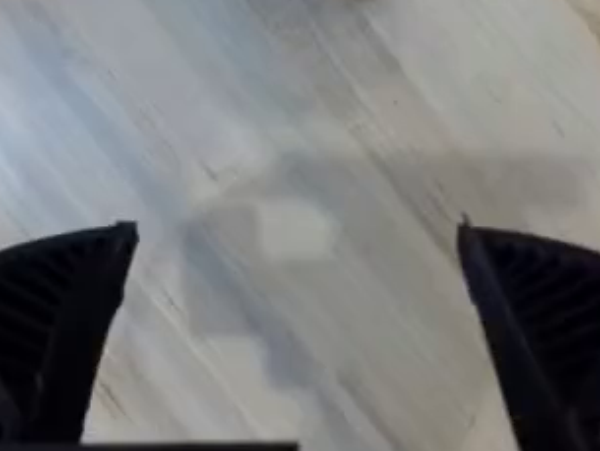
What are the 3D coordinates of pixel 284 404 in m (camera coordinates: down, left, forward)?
(0.101, 0.009, 0.416)

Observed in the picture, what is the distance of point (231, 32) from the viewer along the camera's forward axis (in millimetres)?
389

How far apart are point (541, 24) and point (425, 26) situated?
62mm

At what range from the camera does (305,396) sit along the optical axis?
1.361 ft

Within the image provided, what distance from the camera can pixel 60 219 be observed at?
0.405 meters

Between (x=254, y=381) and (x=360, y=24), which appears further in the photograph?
(x=254, y=381)

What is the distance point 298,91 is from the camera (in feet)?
1.288

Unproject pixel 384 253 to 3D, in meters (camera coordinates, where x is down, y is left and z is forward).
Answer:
(0.015, -0.047, 0.403)

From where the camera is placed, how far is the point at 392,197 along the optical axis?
0.399m

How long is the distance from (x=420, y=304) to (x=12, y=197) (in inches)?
9.31

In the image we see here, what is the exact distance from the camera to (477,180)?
0.397m

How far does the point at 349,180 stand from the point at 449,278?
7.8cm

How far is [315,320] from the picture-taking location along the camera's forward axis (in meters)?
0.409

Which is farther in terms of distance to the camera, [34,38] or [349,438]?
[349,438]

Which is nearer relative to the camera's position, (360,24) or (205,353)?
(360,24)

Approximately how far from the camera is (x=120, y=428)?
1.375 feet

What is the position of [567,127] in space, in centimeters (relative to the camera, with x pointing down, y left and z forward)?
(-5.4, -14.6, 39.2)

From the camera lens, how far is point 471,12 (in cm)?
38.5

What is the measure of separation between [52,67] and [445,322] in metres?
0.261

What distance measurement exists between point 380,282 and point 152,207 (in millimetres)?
134

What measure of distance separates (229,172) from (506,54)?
0.541 feet
